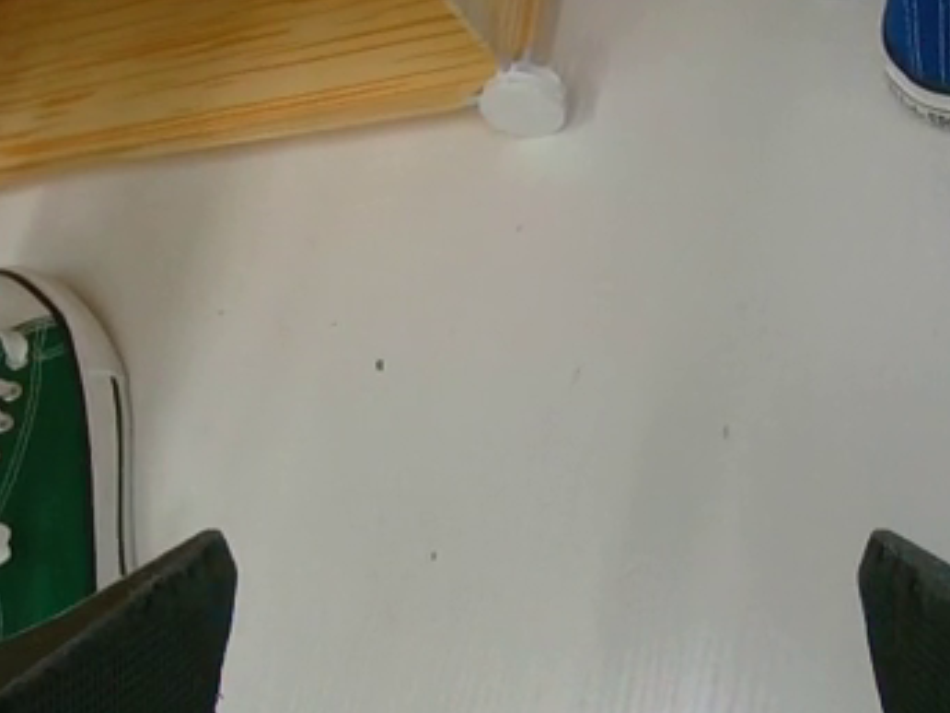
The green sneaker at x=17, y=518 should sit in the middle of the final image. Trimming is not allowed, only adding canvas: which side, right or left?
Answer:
left
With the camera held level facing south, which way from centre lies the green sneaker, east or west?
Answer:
east
